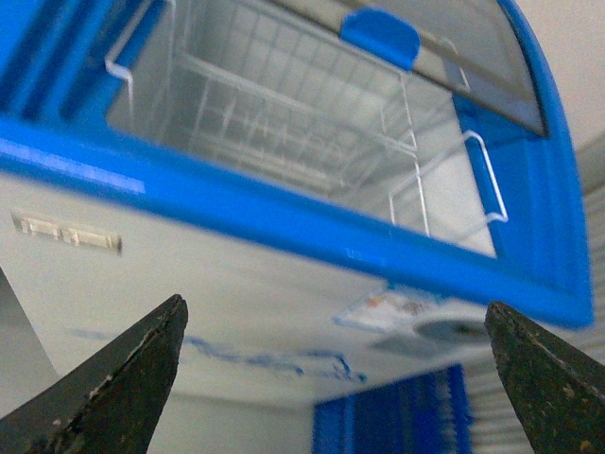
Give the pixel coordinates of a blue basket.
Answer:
[397, 416]

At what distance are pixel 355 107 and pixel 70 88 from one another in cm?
51.9

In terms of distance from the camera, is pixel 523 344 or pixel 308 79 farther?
pixel 308 79

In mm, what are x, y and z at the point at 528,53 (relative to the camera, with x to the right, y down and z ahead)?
(284, -224, 468)

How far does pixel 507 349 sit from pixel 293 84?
23.95 inches

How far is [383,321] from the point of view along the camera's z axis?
1.006 feet

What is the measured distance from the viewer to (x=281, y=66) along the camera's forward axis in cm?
60.4

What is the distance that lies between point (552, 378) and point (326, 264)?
0.162 metres

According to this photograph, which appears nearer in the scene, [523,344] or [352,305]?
[523,344]

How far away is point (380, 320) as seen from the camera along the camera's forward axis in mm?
305

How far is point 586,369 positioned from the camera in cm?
7.3

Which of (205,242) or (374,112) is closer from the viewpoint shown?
(205,242)

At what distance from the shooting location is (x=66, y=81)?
8.08 inches

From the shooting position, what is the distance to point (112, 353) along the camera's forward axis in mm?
74

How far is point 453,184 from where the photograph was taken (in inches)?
17.06

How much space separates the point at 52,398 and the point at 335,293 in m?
0.218

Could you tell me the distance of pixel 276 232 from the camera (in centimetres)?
21.4

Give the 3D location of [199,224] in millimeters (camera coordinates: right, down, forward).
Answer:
(-55, -4, 205)
